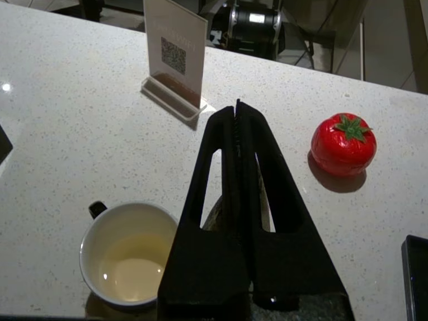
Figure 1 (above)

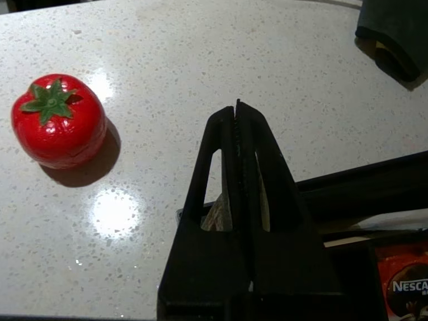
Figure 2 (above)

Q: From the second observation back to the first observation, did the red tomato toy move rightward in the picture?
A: Yes
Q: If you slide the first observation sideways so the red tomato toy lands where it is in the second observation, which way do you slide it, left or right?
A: Left
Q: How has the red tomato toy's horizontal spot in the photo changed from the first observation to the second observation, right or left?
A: Left
